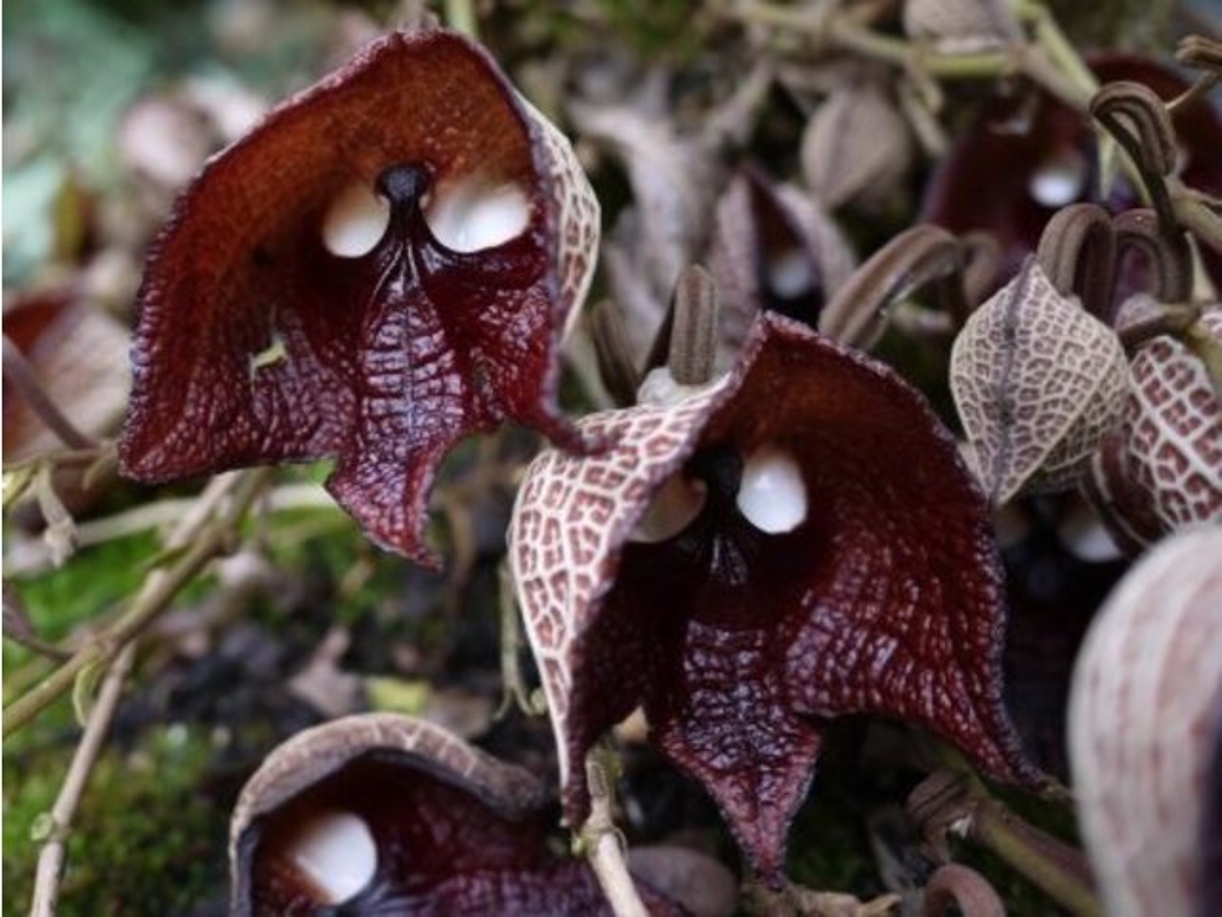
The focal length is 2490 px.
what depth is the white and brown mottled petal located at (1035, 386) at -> Approximately 23.4 cm
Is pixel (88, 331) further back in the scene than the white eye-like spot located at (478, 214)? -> Yes
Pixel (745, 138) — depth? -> Approximately 35.2 cm
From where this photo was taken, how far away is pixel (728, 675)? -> Approximately 23.9 cm
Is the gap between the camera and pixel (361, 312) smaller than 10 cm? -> No
